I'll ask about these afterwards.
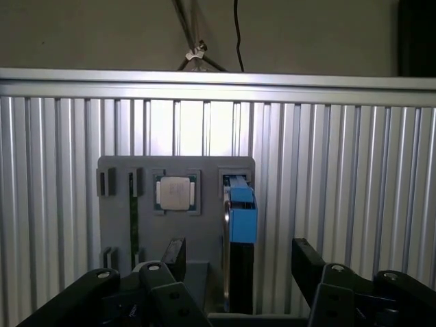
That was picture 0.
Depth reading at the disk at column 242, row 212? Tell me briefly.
Roughly 20.5 centimeters from the viewpoint.
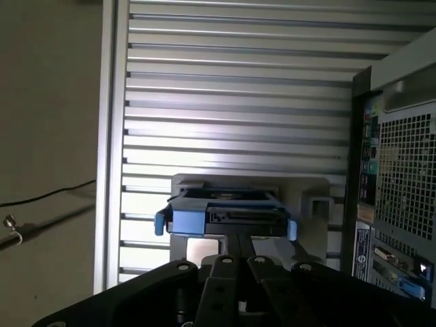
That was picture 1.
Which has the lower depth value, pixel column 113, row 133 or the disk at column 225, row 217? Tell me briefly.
the disk at column 225, row 217
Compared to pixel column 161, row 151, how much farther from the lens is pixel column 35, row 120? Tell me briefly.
The gap is 80.6 centimeters.
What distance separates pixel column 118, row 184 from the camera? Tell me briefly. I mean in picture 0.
It's roughly 35.4 centimeters from the lens.
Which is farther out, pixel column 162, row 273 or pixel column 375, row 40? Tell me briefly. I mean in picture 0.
Pixel column 375, row 40 is more distant.
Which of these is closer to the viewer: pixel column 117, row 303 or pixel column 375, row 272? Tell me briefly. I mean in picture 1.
Looks like pixel column 117, row 303.
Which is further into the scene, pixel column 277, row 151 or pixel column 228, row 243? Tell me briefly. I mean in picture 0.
Pixel column 277, row 151 is further.
